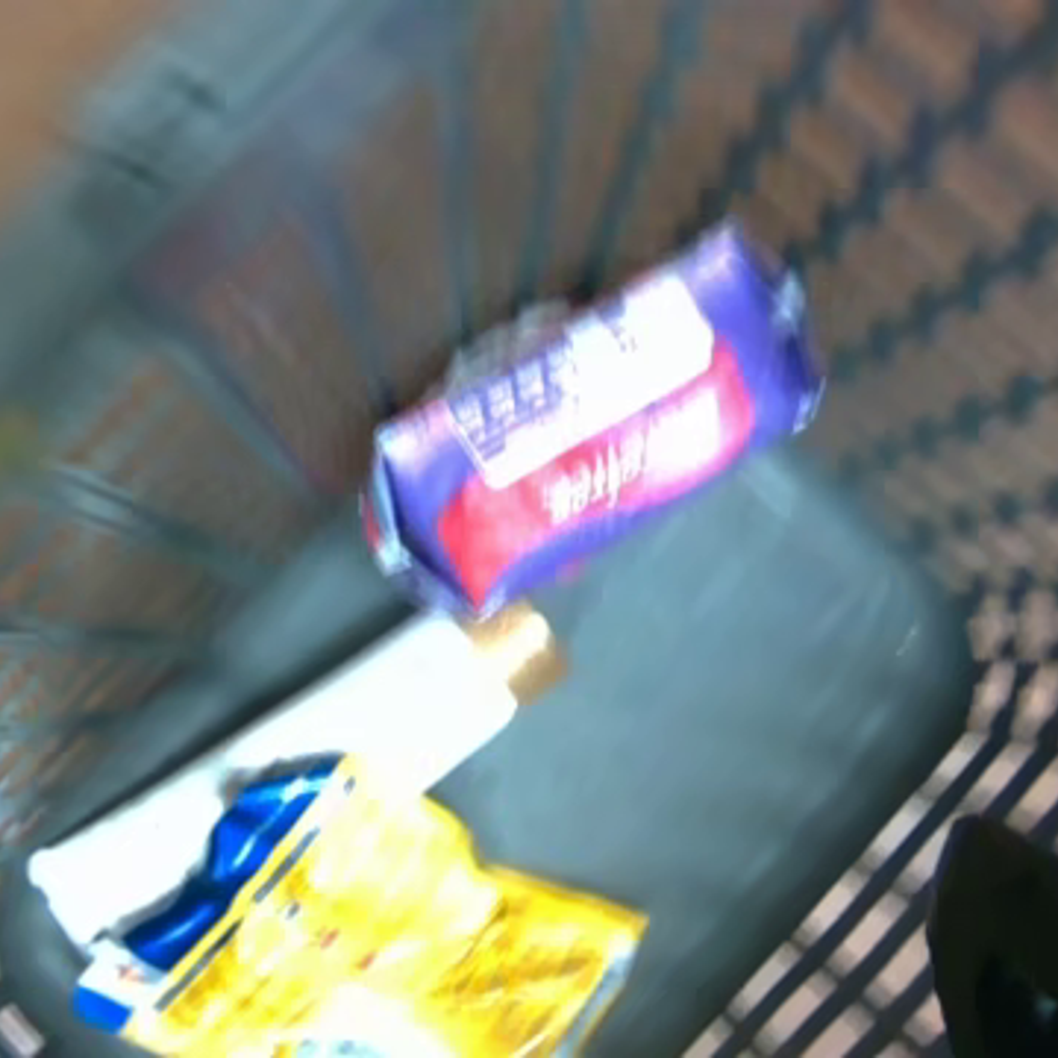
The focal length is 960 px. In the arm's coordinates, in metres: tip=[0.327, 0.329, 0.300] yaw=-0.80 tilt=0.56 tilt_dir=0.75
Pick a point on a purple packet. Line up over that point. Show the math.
Purple packet: at (548, 454)
Spot straight below the gripper: (406, 697)
Gap right in the image ≈ 0.037 m
Gap up in the image ≈ 0.071 m
Image right, in the arm's axes = (cos(yaw), sin(yaw)) = (cos(-0.80), sin(-0.80)) = (0.697, -0.717)
Image up, in the arm's axes = (-sin(yaw), cos(yaw)) = (0.717, 0.697)
Move = gap right × image right + gap up × image up = 0.037 × (0.697, -0.717) + 0.071 × (0.717, 0.697) = (0.077, 0.023) m
Goal = tip + move = (0.327, 0.329) + (0.077, 0.023) = (0.404, 0.352) m
Distance to move = √(0.077² + 0.023²) = 0.080 m
Lined up before the move (within 0.02 m)? 0.080 ≥ 0.02, so no
